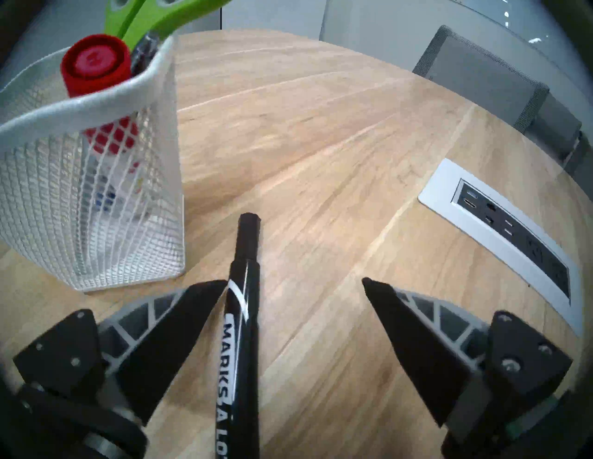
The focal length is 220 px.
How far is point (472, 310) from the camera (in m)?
0.14
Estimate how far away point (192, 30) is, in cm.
152.5
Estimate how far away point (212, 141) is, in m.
0.22
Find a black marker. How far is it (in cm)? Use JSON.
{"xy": [237, 423], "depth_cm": 7.7}
